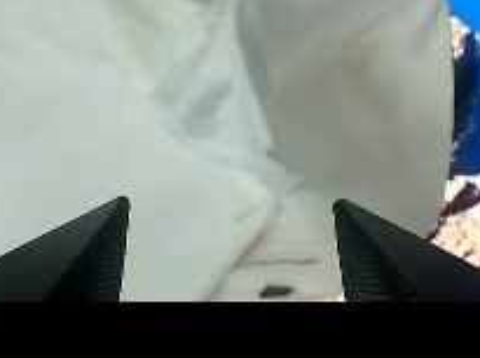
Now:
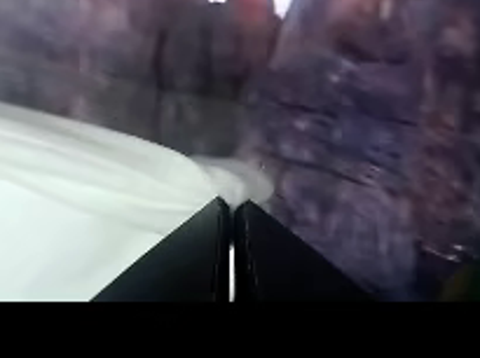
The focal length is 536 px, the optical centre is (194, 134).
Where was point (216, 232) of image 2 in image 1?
on the gripper
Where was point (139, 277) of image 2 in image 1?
on the gripper
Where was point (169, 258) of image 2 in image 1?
on the gripper
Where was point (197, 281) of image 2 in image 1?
on the gripper
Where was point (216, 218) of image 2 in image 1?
on the gripper
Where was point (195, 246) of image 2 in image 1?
on the gripper
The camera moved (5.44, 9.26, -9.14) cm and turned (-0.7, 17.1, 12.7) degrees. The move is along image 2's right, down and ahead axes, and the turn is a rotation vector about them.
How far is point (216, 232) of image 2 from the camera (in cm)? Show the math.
Same point in image 1: it moves with the camera, so can't triangulate
Depth: about 13.9 cm
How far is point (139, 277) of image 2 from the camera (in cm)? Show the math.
Same point in image 1: it moves with the camera, so can't triangulate
Depth: about 11.1 cm
